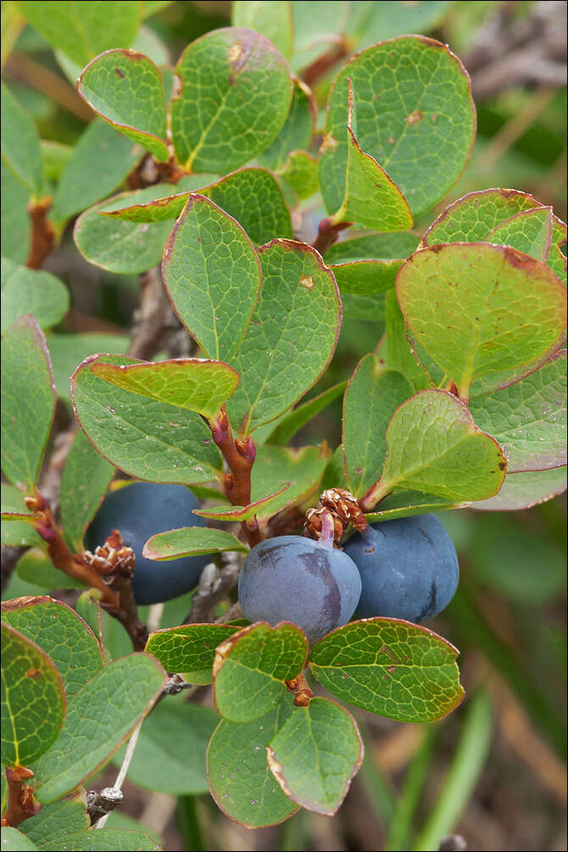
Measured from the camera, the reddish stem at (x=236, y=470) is 3.4 inches away.
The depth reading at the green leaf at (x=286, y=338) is 3.4 inches.
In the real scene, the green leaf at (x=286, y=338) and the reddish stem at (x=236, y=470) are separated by 0.4 inches, point to point.
